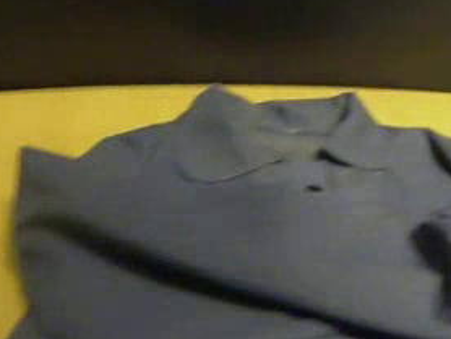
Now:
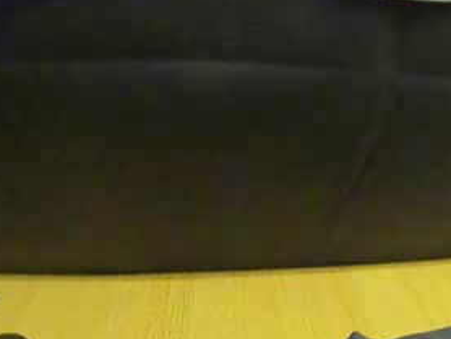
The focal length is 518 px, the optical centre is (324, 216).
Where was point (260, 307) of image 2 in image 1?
[139, 111]
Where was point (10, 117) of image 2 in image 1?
out of view
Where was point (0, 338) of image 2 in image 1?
out of view
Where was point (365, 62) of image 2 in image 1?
out of view
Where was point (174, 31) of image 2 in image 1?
out of view
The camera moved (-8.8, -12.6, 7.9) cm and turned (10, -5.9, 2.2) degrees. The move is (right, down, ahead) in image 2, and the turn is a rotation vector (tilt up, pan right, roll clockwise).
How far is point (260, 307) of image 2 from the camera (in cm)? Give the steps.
Match in image 1: (139, 111)
Lens distortion: too large to triangulate
Depth by eye ≈ 48.8 cm
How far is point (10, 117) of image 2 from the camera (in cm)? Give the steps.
Match in image 1: out of view, so can't triangulate
Depth by eye ≈ 35.2 cm
